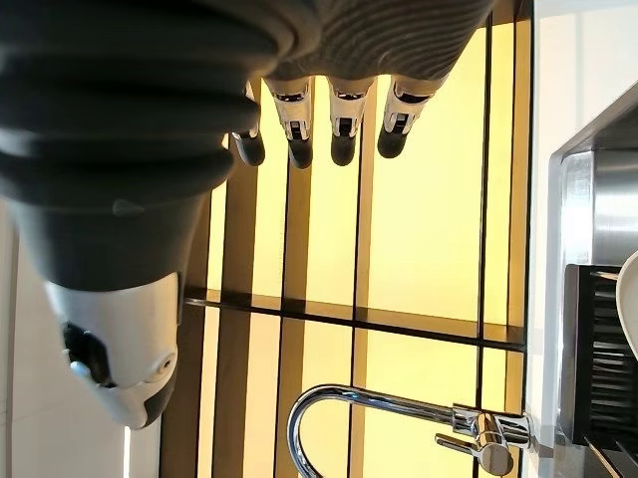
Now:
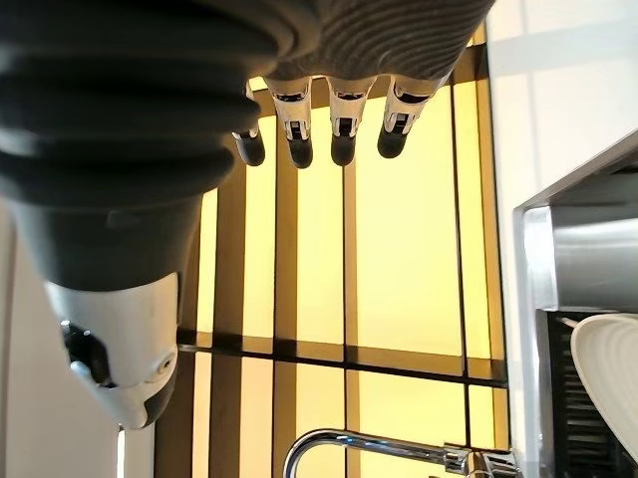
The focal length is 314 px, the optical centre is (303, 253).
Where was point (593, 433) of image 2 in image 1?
[619, 398]
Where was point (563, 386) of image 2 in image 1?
[591, 348]
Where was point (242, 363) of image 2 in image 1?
[251, 318]
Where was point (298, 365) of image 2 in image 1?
[306, 322]
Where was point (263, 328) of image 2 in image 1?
[272, 287]
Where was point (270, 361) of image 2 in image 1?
[278, 317]
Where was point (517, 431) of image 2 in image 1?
[533, 395]
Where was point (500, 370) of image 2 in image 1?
[519, 335]
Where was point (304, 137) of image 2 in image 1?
on the gripper
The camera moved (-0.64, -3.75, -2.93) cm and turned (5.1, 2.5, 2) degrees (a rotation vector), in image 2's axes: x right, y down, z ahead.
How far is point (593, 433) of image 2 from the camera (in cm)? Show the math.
Same point in image 1: (619, 398)
Lens distortion: small
With the camera's turn undone = (619, 398) rotated by (-5.1, -2.5, -2) degrees = (611, 415)
Disparity in x = 611 − 593 = 18 px
Pixels from centre = 611 − 303 = 308 px
Depth = (focal length × move right − pixels from centre × move ahead) / disparity = (314 × (-0.64) − 308 × (-2.93)) / 18 = (-200.96 − (-902.44)) / 18 = 701.48 / 18 = 39.0 cm
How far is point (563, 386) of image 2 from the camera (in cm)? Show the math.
Same point in image 1: (591, 348)
Lens distortion: small
With the camera's turn undone = (591, 348) rotated by (-5.1, -2.5, -2) degrees = (578, 365)
Disparity in y = 365 − 386 = -21 px
Pixels from centre = 365 − 253 = 112 px
Depth = (focal length × move down − pixels from centre × move ahead) / disparity = (314 × (-3.75) − 112 × (-2.93)) / (-21) = (-1177.5 − (-328.16)) / (-21) = -849.34 / (-21) = 40.4 cm
